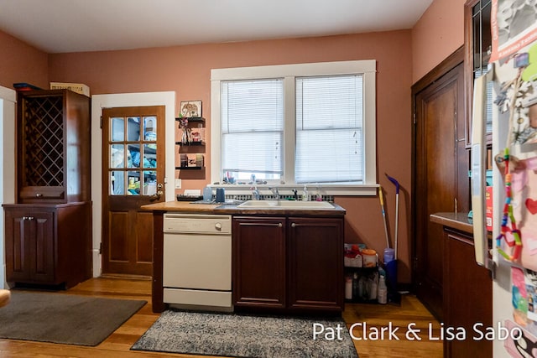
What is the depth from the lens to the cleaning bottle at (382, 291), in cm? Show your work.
Edge pixels: (382, 275), (382, 304)
Physical size parallel to the image plane ≈ 26.9 cm
Size in the image = 304 - 275 = 29 px
Focal length ≈ 260 px
Distance from the camera = focal length × physical size / size in the image = 260 × 26.9 / 29 = 241.2 cm
